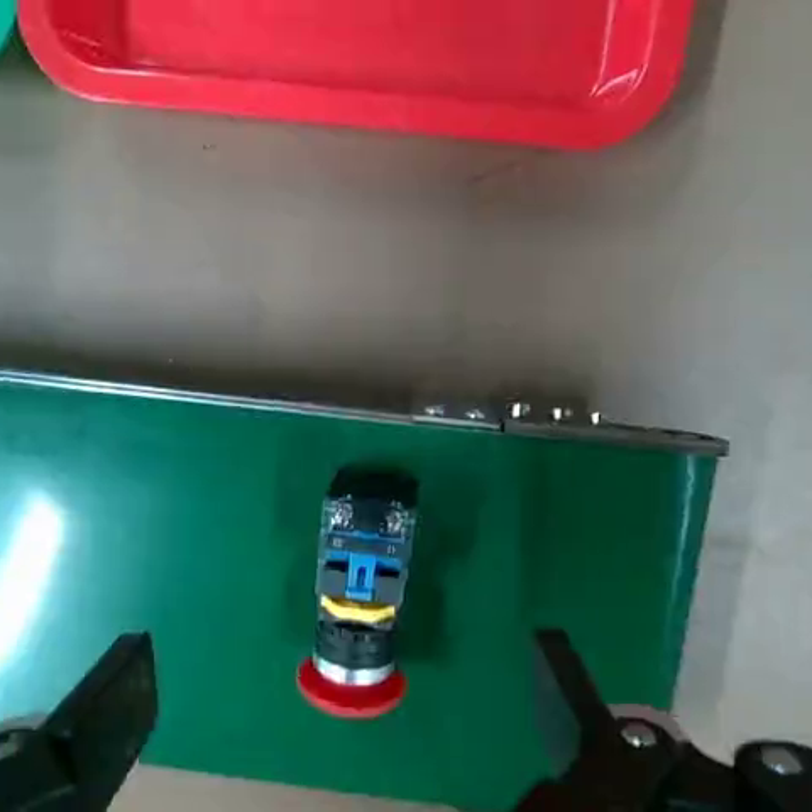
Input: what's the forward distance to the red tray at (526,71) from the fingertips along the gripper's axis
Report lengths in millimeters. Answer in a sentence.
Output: Moving straight along its axis, the tool tip reaches the level of the red tray at (526,71) after 143 millimeters.
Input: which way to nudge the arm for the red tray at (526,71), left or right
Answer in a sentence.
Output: Compared with the jaws, the red tray at (526,71) is off to the right.
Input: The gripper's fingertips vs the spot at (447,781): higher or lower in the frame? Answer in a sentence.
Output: The gripper's fingertips are higher in the frame.
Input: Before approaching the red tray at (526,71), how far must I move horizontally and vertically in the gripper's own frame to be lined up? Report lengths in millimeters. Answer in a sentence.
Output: The alignment correction needed for the red tray at (526,71) in the gripper's own frame is 68 millimeters to the right and 182 millimeters up.
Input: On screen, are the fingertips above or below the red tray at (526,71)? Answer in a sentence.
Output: The fingertips appear below the red tray at (526,71) in the frame.
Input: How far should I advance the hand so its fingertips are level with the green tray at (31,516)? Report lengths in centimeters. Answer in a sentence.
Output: To be level with the green tray at (31,516), the gripper must still advance 9.5 centimeters.
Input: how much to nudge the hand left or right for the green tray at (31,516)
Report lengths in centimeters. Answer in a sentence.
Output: The side offset from the fingertips to the green tray at (31,516) works out to 12.7 centimeters to the left.
